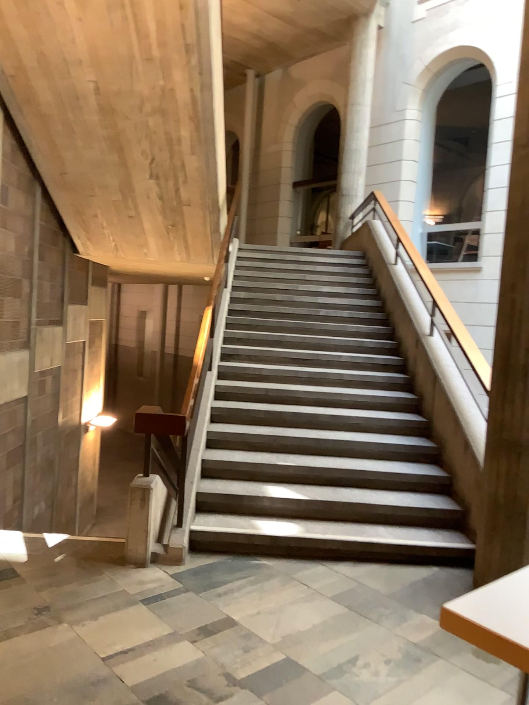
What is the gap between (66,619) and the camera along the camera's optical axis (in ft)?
9.51

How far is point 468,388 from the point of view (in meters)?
4.49

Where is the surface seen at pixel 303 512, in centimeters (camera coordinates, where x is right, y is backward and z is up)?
(29, -422, -121)

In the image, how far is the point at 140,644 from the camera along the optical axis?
8.96 feet

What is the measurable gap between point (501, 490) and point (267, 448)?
1852 millimetres

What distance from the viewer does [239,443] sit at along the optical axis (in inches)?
184

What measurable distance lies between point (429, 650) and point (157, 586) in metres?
1.50

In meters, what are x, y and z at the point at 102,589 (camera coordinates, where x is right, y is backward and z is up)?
(-0.90, -3.23, -1.36)

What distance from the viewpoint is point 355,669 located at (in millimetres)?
2648

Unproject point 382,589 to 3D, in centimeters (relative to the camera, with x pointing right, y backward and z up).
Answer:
(71, -347, -146)

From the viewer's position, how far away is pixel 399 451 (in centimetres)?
471

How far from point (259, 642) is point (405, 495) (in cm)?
186

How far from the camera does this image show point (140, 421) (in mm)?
3975

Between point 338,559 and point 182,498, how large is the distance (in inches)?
45.0

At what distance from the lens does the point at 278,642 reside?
2.85m

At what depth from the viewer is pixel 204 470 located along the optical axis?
4.40 meters

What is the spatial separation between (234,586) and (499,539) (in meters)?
1.58
